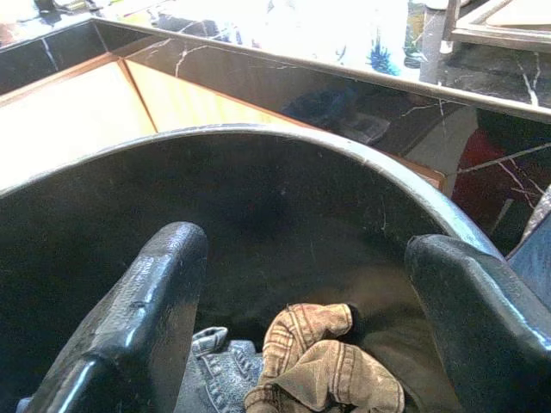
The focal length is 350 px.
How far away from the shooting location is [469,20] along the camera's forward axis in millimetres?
364

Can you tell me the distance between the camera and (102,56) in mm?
1021

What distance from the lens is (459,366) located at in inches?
2.99

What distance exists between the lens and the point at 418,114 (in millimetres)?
369

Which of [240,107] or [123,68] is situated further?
[123,68]

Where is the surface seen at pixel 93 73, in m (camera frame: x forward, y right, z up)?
(1.023, -0.544, 0.394)

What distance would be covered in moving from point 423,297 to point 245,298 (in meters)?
0.219

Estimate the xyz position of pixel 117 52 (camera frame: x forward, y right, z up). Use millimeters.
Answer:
(997, -461, 445)

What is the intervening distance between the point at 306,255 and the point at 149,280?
0.626 ft

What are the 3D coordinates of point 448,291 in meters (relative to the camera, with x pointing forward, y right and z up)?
(0.081, 0.039, -0.020)

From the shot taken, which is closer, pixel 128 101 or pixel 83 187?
pixel 83 187

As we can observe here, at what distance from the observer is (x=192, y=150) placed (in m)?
0.228

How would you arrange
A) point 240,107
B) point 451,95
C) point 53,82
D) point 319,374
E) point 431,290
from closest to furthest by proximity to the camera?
point 431,290
point 319,374
point 451,95
point 240,107
point 53,82

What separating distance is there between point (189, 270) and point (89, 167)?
0.183m

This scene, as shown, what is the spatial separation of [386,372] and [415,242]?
161 millimetres

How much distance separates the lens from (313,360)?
0.754 feet

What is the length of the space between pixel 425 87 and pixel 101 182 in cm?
30.4

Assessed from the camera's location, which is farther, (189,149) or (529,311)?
(189,149)

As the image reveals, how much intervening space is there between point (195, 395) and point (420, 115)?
0.334 m

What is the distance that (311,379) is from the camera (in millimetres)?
221

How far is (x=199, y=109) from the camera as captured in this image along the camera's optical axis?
87.1cm

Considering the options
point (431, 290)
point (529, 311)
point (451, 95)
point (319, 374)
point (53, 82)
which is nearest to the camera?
point (529, 311)

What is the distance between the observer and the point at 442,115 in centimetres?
34.8
